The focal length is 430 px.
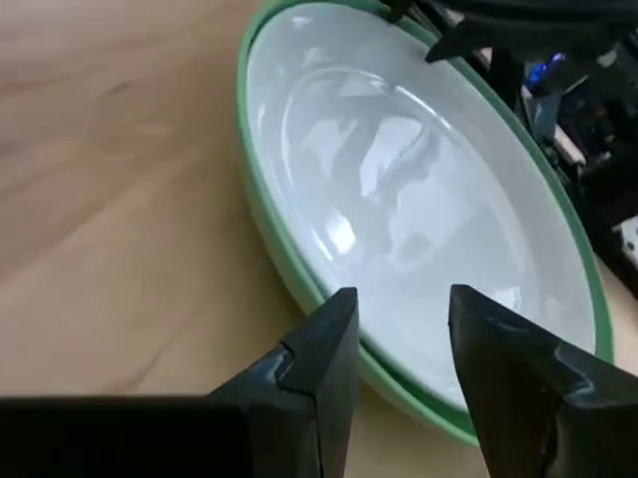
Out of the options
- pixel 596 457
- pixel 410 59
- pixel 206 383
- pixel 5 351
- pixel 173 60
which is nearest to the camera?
pixel 596 457

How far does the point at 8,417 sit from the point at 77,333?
0.09m

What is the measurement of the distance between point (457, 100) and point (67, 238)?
225mm

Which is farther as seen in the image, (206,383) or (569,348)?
(206,383)

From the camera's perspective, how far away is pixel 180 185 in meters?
0.16

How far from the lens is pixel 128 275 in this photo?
0.446ft

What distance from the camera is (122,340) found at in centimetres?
12.6

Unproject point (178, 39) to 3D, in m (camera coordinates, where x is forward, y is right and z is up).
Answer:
(0.195, -0.061, 0.088)

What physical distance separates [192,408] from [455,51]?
0.838 feet

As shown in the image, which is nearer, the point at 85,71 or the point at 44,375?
the point at 44,375

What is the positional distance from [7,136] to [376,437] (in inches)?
6.09

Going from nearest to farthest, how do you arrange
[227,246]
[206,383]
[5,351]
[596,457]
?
[596,457] < [5,351] < [206,383] < [227,246]

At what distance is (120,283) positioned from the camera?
0.13 m

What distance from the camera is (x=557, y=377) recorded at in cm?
5.9

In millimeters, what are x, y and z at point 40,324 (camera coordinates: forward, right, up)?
(117, -71, -22)

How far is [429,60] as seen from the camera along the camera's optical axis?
25.1 cm

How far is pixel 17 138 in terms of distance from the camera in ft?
0.45

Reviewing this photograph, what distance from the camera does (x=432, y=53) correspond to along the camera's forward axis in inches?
9.78

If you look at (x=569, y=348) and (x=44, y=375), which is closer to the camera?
(x=569, y=348)

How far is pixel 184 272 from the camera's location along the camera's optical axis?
146 mm

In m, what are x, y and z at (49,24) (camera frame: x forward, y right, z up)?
(0.161, -0.095, 0.077)

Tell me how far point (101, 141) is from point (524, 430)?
0.15 meters
